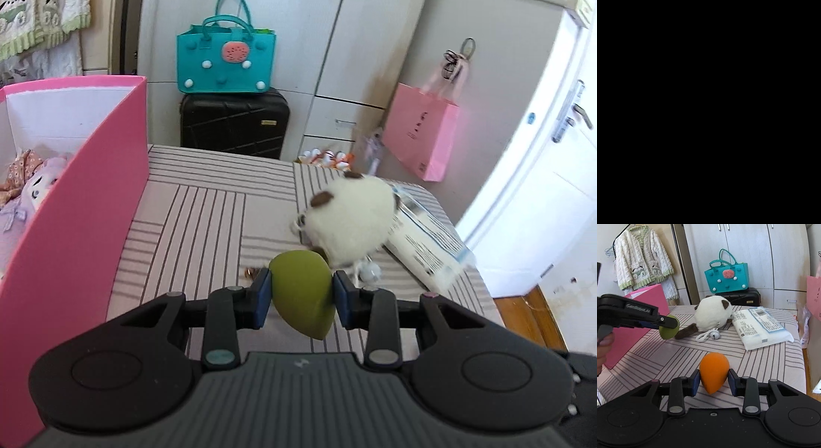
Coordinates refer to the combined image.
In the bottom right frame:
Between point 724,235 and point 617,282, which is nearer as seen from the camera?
point 724,235

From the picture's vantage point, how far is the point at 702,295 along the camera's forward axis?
1210 millimetres

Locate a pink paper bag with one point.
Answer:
[819, 298]

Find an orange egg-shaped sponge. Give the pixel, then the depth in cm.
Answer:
(714, 372), 13.2 cm

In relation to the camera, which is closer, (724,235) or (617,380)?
(617,380)

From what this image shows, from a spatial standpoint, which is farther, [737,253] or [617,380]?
[737,253]

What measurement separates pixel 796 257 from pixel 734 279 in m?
0.588

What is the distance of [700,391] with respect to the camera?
0.168 m

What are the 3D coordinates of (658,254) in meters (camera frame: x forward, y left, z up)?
(1.012, 0.506, 0.816)

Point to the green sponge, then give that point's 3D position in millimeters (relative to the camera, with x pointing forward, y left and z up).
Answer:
(668, 330), at (222, 73, 9)

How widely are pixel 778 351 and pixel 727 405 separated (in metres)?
0.129

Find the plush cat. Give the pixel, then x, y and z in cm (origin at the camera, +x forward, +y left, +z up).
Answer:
[712, 314], at (25.5, -0.6, 4.4)

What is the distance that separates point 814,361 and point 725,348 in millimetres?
926

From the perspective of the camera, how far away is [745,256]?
0.878m

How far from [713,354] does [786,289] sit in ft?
3.621

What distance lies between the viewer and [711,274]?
889 millimetres

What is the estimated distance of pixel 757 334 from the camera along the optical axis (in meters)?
0.216

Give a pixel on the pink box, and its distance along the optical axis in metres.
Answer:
(655, 296), 0.364 metres

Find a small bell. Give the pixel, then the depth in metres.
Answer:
(714, 335), 0.259 metres

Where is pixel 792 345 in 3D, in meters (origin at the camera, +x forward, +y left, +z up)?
(0.204, -0.155, -0.016)

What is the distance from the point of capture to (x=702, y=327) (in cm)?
26.9

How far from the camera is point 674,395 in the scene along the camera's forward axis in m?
0.069

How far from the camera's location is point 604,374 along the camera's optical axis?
0.227 meters
